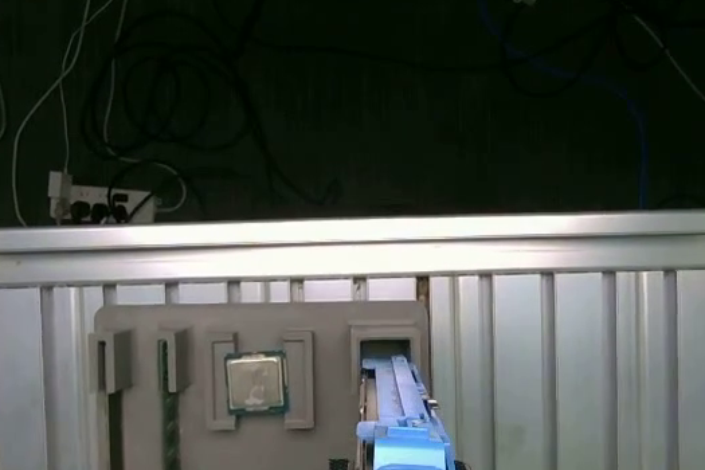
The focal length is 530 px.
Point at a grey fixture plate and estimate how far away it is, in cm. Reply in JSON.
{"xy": [328, 337], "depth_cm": 32.9}
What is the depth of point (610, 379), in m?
0.342
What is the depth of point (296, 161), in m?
1.162
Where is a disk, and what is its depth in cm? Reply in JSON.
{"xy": [402, 467], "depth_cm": 13.1}
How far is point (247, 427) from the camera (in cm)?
32.9
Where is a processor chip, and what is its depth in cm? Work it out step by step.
Position in the image: (257, 384)
Endpoints: (254, 353), (258, 412)
Apparent span = √((258 − 254)² + (412 − 353)²) = 59 px
Actual span ≈ 3.6 cm
Distance from the camera = focal length × actual span ÷ apparent span = 530 × 3.6 ÷ 59 = 32.3 cm
